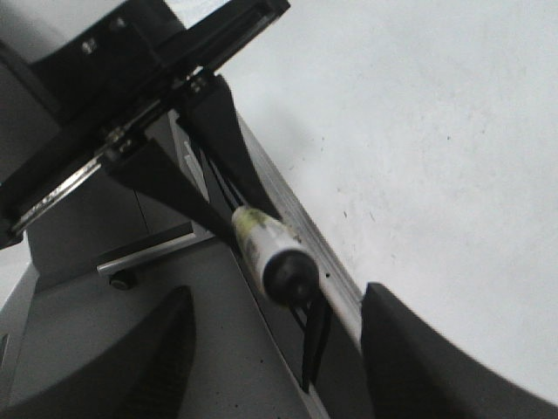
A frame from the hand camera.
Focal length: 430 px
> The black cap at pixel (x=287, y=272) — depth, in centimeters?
approximately 11.7 cm
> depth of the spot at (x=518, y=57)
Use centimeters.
approximately 22.5 cm
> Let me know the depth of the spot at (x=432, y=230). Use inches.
approximately 9.1 in
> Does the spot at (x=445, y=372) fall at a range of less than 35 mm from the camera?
no
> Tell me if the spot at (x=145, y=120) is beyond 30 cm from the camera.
no
